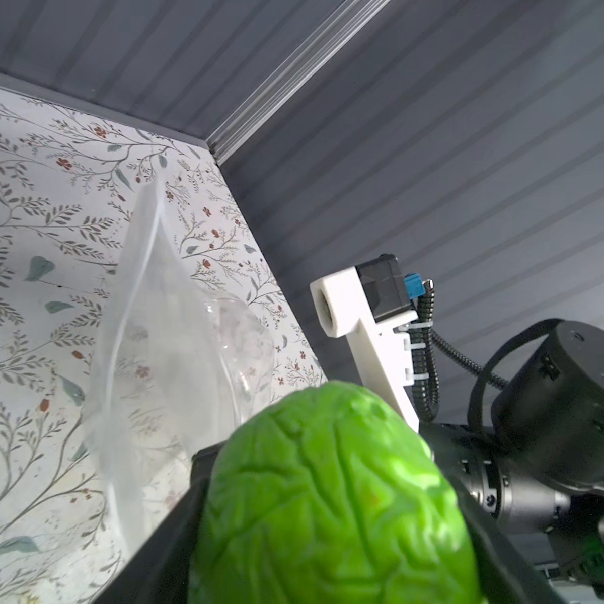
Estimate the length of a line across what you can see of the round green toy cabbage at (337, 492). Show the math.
Real size ≈ 5.2 cm
Opposite edges: (207, 492), (455, 492)
Size in pixels = 455 - 207 = 248 px
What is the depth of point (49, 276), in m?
0.33
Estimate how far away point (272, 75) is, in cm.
64.3
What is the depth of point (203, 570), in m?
0.06
